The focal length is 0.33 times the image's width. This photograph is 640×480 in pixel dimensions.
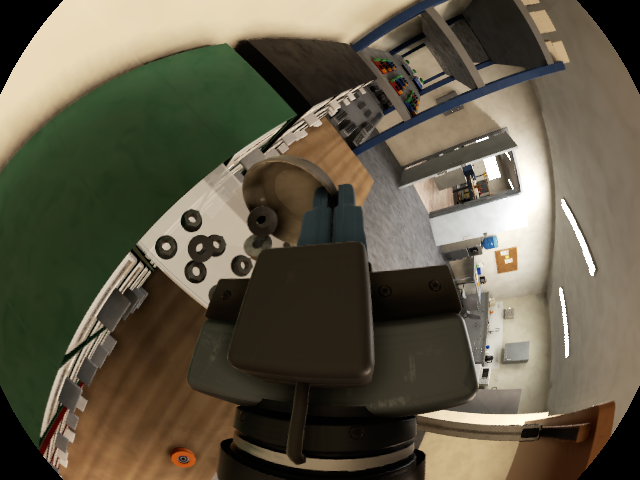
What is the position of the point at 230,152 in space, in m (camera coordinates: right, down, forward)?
(-0.088, -0.086, 0.183)

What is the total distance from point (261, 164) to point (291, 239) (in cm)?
7.6

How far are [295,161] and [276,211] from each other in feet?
0.240

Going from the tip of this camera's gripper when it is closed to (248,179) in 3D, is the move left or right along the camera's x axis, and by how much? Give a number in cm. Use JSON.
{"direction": "left", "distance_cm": 6.8}

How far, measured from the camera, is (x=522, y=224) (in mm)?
2653

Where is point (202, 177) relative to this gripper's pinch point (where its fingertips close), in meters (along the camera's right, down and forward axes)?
(-0.115, -0.026, 0.006)

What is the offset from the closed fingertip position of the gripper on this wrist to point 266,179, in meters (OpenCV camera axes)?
(-0.058, -0.023, 0.016)

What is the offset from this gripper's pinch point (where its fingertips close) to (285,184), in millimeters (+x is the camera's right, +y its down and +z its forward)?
(-41, -18, 18)

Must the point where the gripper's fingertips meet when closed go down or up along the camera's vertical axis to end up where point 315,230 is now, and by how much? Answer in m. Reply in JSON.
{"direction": "down", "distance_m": 0.024}

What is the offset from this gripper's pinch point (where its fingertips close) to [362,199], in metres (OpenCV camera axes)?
(0.165, -0.140, 0.704)

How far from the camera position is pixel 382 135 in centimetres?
82.1

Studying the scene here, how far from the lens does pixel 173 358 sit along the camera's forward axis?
318 millimetres

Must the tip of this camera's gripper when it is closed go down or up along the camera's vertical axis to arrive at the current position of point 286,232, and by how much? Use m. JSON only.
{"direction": "down", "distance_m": 0.022}

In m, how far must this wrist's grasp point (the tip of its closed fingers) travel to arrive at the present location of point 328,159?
0.670

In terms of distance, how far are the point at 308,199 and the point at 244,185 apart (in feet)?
0.179

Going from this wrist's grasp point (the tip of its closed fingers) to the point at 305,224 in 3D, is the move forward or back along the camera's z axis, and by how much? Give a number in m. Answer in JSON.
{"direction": "back", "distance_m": 0.038}

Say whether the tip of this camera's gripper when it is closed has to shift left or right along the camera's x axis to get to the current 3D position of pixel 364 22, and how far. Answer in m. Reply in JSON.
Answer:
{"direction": "right", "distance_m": 0.133}

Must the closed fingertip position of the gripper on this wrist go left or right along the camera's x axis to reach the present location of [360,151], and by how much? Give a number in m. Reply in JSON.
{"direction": "right", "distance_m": 0.179}

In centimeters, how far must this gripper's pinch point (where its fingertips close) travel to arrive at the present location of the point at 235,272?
15.1

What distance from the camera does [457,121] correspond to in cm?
250.6
